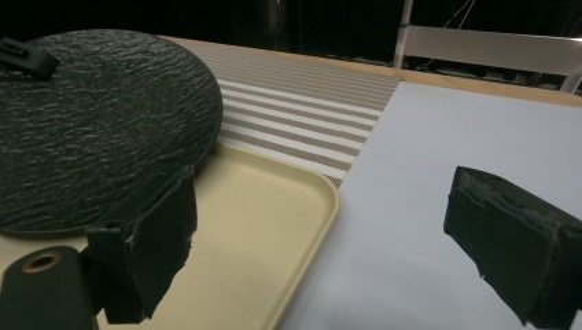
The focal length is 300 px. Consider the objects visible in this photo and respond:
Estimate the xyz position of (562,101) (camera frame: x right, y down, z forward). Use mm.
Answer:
(337, -78, 368)

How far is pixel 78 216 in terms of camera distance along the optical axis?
7.71 inches

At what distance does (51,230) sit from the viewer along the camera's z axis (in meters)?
0.187

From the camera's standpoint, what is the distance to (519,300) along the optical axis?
64 millimetres

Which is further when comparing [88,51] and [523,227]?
[88,51]

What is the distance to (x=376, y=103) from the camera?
0.338 meters

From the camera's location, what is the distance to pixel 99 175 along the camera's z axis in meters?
0.220

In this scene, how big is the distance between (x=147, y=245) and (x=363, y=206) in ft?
0.558

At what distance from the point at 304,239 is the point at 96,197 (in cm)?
14.8

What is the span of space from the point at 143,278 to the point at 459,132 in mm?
299

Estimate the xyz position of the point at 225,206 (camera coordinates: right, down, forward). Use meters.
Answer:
(-0.046, 0.030, 0.214)

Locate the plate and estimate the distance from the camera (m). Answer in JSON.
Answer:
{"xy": [88, 124], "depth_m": 0.248}

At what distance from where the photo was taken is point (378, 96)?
350 millimetres

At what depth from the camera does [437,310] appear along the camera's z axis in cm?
15.4

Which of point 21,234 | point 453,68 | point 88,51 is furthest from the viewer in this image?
point 453,68

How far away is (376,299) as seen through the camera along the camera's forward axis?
0.524 feet

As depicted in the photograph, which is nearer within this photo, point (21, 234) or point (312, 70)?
point (21, 234)
